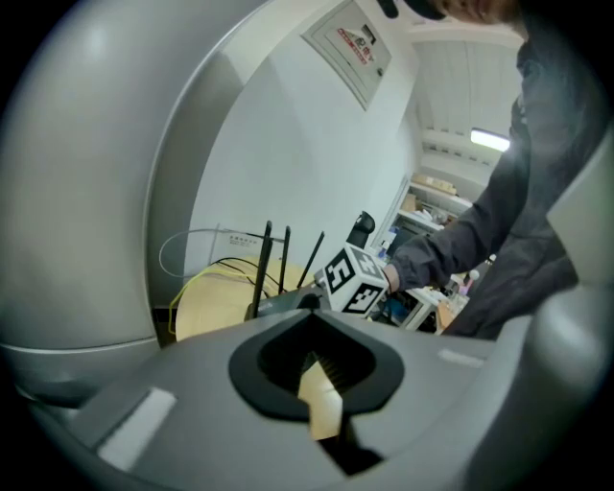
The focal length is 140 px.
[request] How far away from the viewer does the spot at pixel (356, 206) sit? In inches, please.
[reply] Estimated at 33.5 inches.
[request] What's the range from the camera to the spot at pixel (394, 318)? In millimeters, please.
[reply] Looks like 1635 millimeters.
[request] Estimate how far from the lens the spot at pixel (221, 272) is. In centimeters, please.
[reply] 37.1 centimeters.
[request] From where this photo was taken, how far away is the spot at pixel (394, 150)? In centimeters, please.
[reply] 112.6 centimeters from the camera.
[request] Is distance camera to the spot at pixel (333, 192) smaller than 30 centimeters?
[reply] no
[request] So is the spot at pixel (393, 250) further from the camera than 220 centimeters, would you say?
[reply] no
